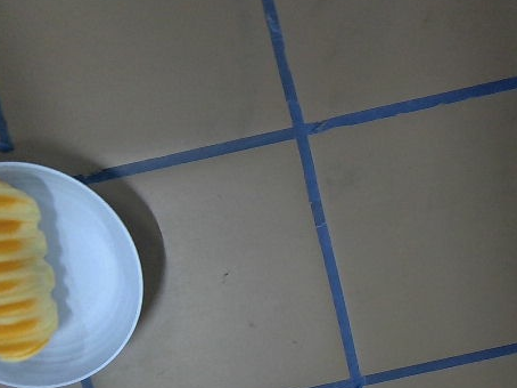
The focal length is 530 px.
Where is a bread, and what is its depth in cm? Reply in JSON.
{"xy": [11, 271], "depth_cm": 43.1}
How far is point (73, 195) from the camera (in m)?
0.45
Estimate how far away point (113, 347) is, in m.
0.47
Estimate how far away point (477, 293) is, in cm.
48.9
